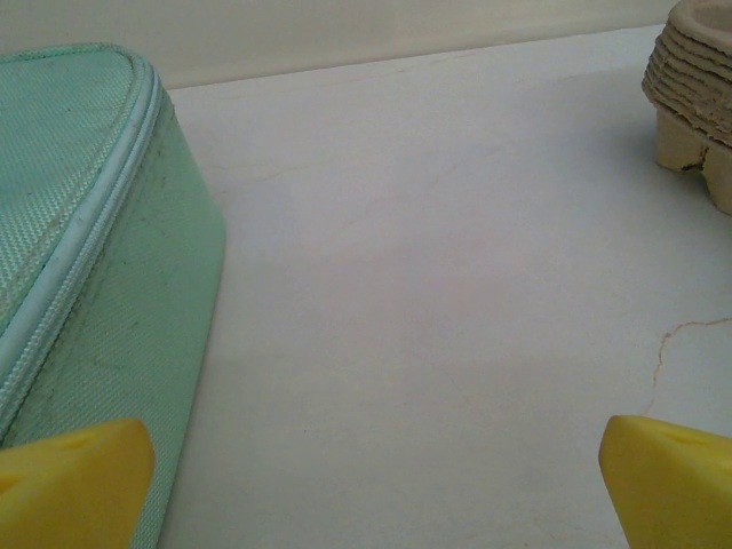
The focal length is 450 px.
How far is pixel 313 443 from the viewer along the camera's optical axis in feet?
0.54

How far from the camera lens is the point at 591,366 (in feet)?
0.58

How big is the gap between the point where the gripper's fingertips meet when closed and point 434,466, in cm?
7.4

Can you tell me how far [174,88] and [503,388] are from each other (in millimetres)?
393

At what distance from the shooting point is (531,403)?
16.9 centimetres

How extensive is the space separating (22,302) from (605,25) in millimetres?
503

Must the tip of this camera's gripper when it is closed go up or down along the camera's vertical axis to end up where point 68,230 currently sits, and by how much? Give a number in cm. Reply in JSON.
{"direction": "up", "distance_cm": 4.7}

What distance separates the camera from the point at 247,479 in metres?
0.16

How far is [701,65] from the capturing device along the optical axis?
19.2cm

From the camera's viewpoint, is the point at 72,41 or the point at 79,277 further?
the point at 72,41

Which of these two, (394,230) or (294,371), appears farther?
(394,230)

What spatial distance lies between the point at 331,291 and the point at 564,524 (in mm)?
129

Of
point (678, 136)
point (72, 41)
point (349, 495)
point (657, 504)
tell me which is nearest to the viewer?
point (657, 504)

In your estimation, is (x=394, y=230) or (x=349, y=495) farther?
(x=394, y=230)

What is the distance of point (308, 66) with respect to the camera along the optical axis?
1.359 ft

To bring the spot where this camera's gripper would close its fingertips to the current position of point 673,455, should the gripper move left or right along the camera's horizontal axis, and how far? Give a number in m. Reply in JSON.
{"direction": "right", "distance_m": 0.048}

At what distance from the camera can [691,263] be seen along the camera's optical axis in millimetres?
207

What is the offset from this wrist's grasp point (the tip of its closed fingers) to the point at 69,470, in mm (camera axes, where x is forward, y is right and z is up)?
(-22, -49, 3)

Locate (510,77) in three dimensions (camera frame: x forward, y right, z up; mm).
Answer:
(340, 110, 150)

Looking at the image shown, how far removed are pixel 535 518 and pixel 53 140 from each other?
204 mm

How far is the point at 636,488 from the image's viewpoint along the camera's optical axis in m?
0.08

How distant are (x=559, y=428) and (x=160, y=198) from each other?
0.17 metres

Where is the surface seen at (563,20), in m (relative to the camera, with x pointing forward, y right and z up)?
(0.413, 0.182, 0.236)

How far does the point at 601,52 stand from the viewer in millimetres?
357

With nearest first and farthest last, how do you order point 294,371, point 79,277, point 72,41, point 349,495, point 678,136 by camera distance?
1. point 79,277
2. point 349,495
3. point 294,371
4. point 678,136
5. point 72,41

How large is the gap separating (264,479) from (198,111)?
28.7cm

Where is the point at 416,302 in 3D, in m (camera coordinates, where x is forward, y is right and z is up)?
(0.205, 0.023, -0.013)
